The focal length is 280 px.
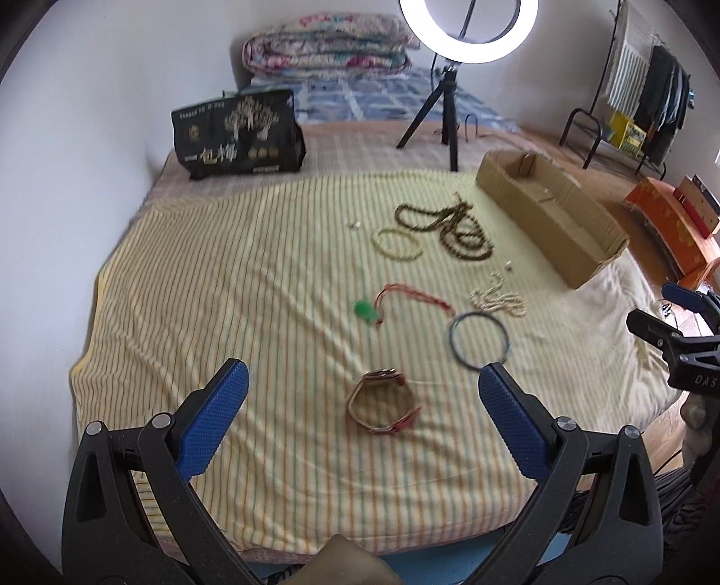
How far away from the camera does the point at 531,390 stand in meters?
0.236

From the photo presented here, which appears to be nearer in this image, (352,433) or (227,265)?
(352,433)

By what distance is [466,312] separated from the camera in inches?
11.37

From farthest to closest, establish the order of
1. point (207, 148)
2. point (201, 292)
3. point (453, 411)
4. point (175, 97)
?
point (175, 97) → point (207, 148) → point (201, 292) → point (453, 411)

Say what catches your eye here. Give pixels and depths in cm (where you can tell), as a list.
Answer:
- red-strapped watch (382,407): 23.2 cm
- clothes rack (638,90)
- long brown bead necklace (454,225)
- orange-covered stand (670,220)
- black printed bag (239,132): 37.7 cm
- white pearl strand (497,299)

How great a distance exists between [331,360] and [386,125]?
555mm

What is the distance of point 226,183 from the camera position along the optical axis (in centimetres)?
42.0

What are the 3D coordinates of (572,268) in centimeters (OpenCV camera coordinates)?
(29.0, -2.2, 29.9)

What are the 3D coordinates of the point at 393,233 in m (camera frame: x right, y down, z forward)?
(0.043, -0.066, 0.356)

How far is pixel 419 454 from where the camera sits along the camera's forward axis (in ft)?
0.678

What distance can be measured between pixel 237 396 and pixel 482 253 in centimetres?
33.4

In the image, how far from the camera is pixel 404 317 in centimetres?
28.5

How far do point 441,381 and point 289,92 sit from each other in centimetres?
43.7

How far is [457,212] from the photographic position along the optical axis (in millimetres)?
378

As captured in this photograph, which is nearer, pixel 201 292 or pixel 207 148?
pixel 201 292

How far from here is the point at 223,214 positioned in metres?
0.367

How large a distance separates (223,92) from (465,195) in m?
0.938

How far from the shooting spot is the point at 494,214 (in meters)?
0.390
